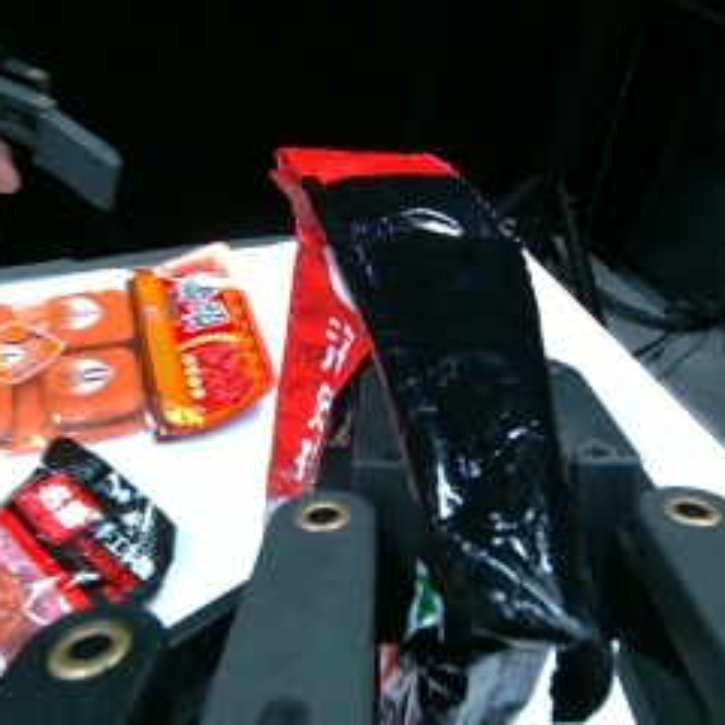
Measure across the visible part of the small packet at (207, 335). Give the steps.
True size ≈ 8.6 cm
Endpoints: (145, 360), (252, 319)
Size in the image = √((252 − 145)² + (360 − 319)²) = 115 px
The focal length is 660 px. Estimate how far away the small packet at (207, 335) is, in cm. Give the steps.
Depth = focal length × true size / size in the image = 660 × 8.6 / 115 = 49.4 cm
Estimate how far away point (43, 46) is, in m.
1.02
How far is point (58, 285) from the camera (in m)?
0.51
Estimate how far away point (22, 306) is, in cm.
48.2
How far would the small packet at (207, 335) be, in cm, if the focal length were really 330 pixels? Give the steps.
Depth = focal length × true size / size in the image = 330 × 8.6 / 115 = 24.7 cm
